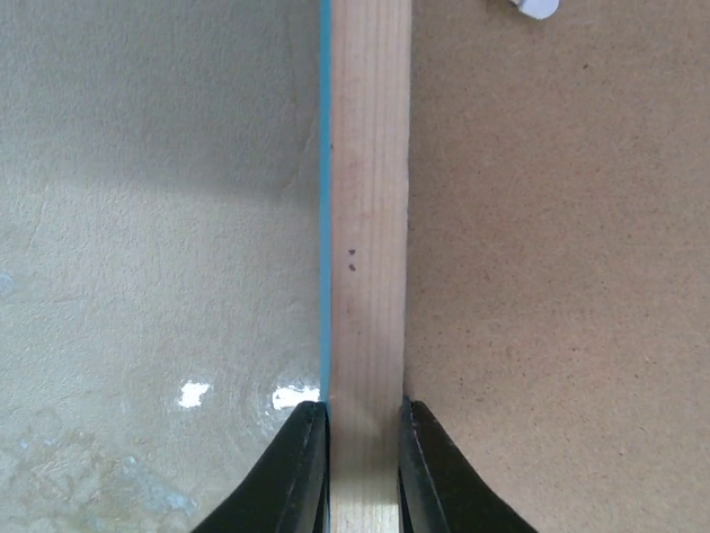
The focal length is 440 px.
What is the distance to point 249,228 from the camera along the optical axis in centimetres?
14.9

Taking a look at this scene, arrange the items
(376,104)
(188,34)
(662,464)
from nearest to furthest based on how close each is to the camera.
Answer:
1. (376,104)
2. (188,34)
3. (662,464)

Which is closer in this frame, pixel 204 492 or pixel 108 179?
pixel 108 179

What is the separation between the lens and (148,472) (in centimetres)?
17.0

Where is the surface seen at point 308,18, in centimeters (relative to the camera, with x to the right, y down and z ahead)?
(-1.4, -7.6, 13.4)

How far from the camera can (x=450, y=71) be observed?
0.14m

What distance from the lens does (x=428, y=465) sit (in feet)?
0.21

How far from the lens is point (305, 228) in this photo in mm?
151

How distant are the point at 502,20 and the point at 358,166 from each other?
0.302 feet

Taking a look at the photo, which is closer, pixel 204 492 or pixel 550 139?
pixel 550 139

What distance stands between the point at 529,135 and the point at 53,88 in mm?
151

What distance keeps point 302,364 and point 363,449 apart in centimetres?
7.7

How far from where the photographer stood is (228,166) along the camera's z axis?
14.4cm

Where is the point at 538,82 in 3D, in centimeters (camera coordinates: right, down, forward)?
(6.0, -6.0, 14.4)

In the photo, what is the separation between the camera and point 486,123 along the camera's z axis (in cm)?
14.6

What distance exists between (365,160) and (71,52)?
0.354ft

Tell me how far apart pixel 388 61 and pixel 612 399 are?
16.2 centimetres

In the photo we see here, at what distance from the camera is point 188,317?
0.510 ft

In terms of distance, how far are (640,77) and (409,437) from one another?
14.4cm

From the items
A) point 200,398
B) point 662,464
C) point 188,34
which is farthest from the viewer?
point 662,464

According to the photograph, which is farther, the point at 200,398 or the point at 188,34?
the point at 200,398

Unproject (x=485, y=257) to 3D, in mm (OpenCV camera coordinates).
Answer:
(47, -3, 158)

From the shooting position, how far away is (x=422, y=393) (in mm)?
168
